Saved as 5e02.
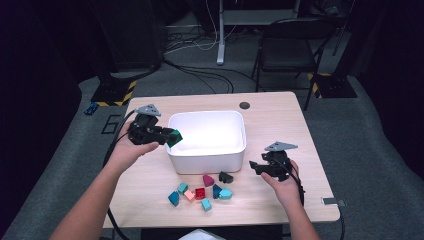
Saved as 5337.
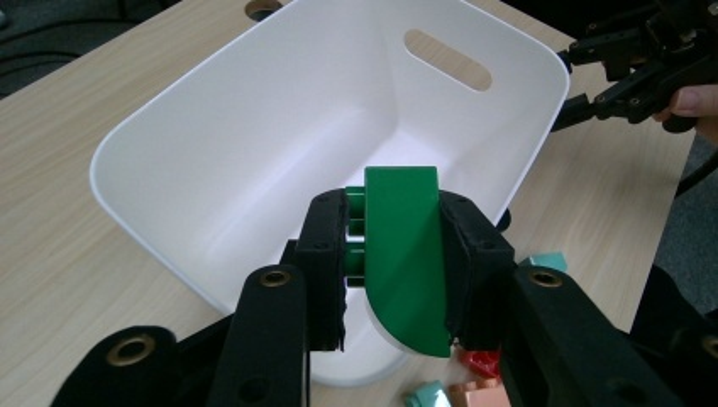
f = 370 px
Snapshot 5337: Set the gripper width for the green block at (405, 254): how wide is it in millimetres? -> 20 millimeters.
